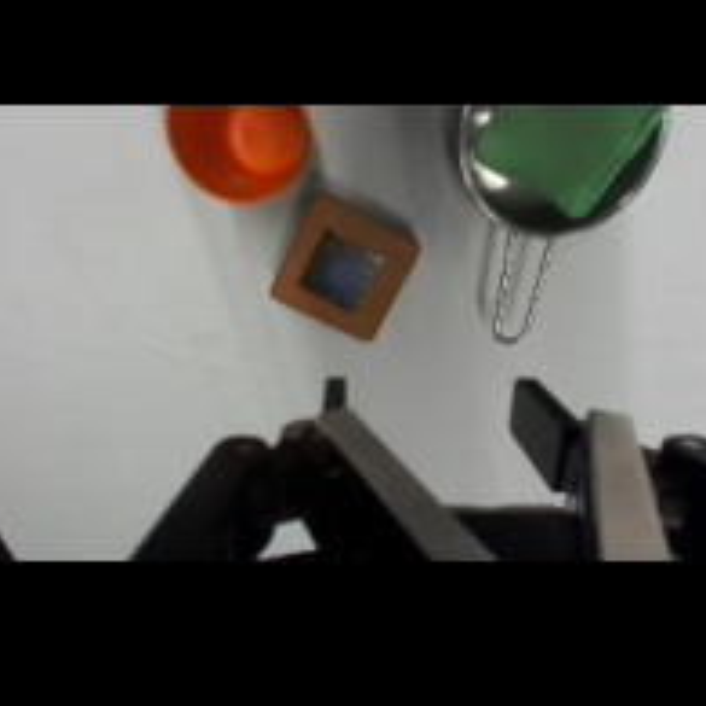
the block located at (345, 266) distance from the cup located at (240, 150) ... 118 mm.
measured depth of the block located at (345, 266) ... 334 mm.
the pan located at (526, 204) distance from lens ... 334 mm.
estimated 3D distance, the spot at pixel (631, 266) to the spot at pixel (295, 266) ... 279 mm.
